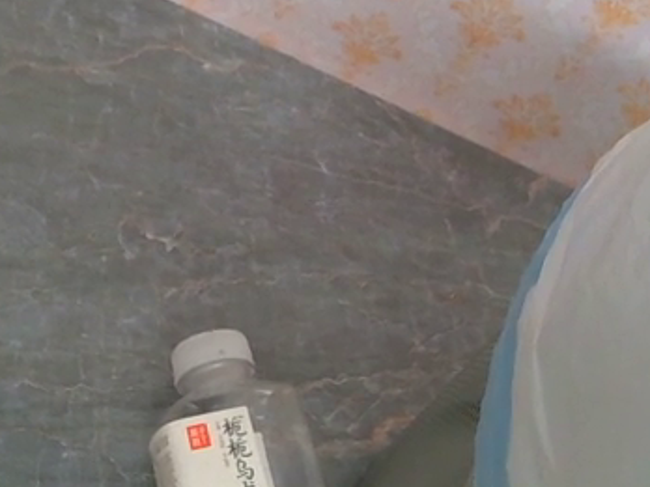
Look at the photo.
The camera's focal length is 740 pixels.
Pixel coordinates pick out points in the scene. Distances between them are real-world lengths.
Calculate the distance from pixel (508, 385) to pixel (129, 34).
0.398 m
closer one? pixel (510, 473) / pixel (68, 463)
Pixel (510, 473)
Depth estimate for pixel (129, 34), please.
0.526 m
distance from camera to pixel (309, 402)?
0.419 m
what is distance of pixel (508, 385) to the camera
0.250 m
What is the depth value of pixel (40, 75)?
0.472 m
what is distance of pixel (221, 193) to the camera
0.477 m
